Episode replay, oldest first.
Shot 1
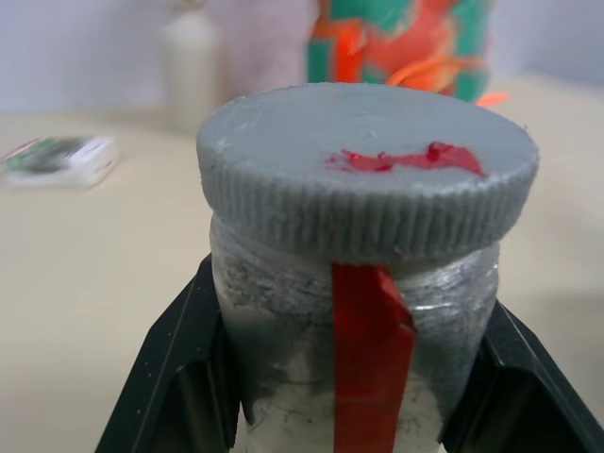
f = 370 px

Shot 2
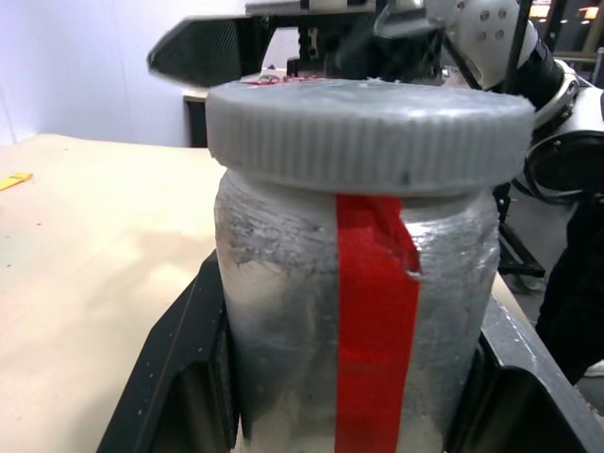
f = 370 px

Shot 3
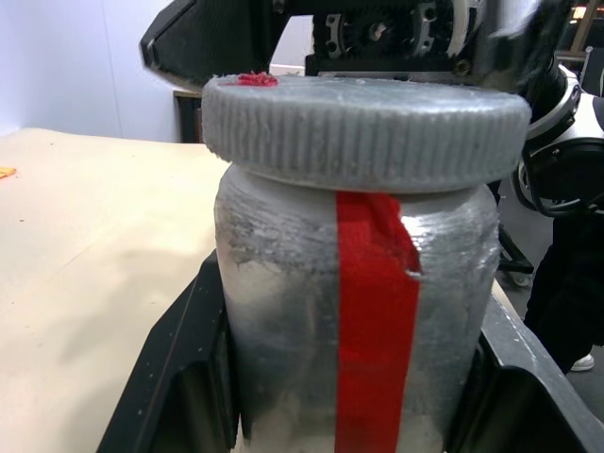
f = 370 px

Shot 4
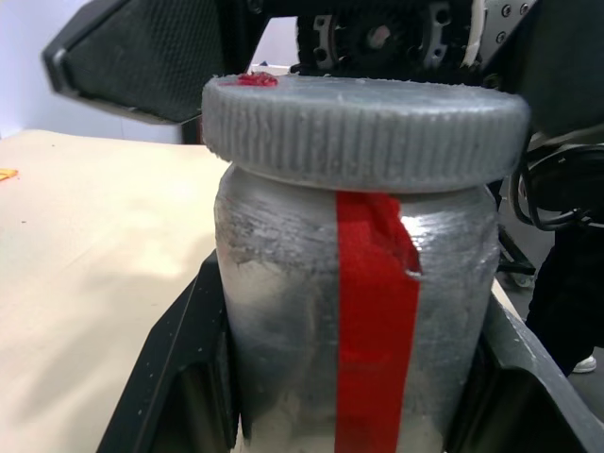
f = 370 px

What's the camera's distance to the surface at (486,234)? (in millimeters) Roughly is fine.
60
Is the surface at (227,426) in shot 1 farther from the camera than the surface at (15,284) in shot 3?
no
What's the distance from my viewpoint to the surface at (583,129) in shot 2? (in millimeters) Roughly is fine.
257
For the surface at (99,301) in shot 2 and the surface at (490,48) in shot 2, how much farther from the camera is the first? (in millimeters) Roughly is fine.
73
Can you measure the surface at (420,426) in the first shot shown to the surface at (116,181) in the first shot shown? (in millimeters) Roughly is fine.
334
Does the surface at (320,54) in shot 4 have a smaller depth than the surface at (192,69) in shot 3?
no
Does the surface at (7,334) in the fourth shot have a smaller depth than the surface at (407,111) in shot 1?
no
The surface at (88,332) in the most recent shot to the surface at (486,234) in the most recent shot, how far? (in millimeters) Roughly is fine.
284
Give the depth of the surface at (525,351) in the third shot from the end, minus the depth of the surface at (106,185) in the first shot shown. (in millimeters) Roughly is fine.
-261
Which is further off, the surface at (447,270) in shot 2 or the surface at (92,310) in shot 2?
surface at (92,310) in shot 2
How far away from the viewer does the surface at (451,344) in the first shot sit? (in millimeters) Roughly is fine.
56
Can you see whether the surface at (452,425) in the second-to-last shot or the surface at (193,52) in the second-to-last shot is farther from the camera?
surface at (193,52) in the second-to-last shot
